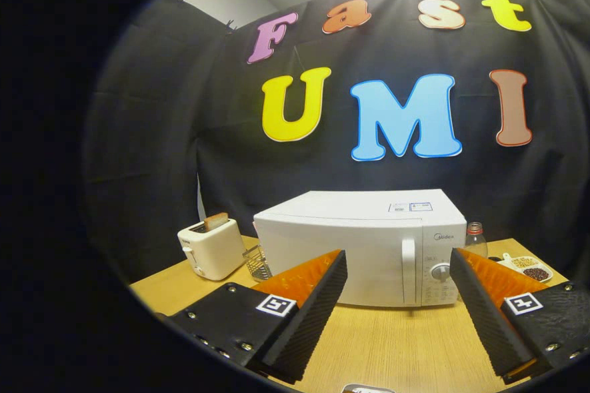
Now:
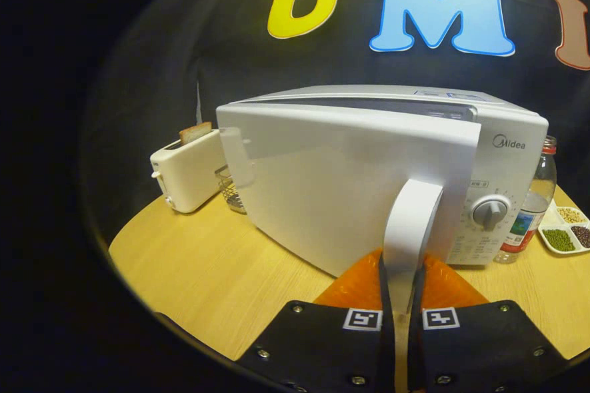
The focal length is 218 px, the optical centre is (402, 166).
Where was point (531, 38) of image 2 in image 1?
[476, 129]
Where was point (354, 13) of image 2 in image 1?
[336, 118]
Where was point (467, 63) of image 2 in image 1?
[426, 165]
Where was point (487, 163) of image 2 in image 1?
[433, 248]
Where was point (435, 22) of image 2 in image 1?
[400, 132]
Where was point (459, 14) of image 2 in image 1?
[417, 122]
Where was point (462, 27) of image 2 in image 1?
[420, 135]
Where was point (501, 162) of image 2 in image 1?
[441, 246]
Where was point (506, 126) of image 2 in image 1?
[440, 229]
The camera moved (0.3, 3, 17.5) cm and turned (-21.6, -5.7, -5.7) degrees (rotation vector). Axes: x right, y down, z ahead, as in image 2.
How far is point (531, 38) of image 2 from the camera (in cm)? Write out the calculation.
Match in image 1: (476, 129)
Lens distortion: too large to triangulate
Depth ≈ 37.0 cm
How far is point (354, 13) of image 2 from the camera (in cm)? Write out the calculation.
Match in image 1: (336, 118)
Lens distortion: too large to triangulate
Depth ≈ 42.9 cm
